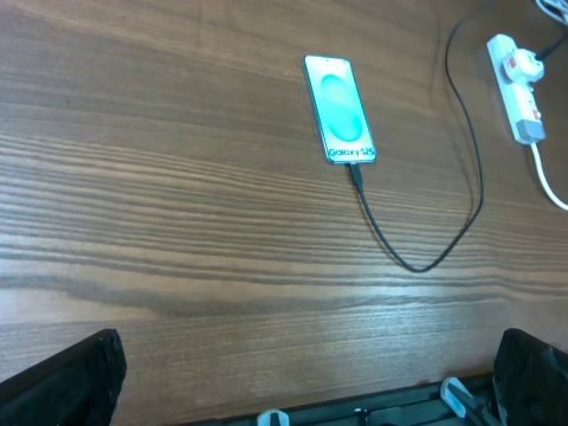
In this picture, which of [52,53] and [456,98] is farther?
[456,98]

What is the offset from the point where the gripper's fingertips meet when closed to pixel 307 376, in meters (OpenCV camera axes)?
(0.016, 0.120, 0.264)

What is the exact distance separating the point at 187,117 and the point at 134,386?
0.812 ft

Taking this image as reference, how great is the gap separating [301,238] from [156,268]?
0.469 ft

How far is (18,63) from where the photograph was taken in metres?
0.348

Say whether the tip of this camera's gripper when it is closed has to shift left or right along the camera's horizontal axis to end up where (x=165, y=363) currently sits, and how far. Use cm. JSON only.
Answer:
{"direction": "left", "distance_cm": 10.3}

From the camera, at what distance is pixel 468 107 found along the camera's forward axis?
0.584 metres

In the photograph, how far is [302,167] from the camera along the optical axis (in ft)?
1.404

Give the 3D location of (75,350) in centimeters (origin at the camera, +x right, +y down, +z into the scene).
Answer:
(-4.3, 2.8, 8.2)

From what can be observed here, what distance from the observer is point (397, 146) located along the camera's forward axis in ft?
1.628

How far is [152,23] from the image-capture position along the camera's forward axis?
412 mm

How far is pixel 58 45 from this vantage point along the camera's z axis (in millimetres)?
367

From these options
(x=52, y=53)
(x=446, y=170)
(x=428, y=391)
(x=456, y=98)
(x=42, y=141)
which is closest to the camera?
(x=42, y=141)

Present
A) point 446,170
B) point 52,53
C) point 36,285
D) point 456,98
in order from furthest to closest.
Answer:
point 456,98, point 446,170, point 52,53, point 36,285

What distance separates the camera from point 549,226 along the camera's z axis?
1.888 ft

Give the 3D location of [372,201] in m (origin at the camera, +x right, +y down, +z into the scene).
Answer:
(0.105, -0.013, 0.451)

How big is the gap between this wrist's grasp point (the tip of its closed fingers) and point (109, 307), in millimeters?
268

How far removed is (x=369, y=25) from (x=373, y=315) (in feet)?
1.350

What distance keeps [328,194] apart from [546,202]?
0.410 meters

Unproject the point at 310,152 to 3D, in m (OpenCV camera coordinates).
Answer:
(0.031, -0.070, 0.439)

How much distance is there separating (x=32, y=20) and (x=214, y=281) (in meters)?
0.290

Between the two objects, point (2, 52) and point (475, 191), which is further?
point (475, 191)

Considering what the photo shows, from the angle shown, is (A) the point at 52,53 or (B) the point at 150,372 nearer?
(B) the point at 150,372

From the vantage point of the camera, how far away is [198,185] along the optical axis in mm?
376

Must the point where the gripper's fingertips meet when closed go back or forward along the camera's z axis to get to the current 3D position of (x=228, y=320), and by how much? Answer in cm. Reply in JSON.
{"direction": "forward", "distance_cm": 25.3}

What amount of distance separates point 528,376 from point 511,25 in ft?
2.835

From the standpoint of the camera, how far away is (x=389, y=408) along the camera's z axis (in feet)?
1.186
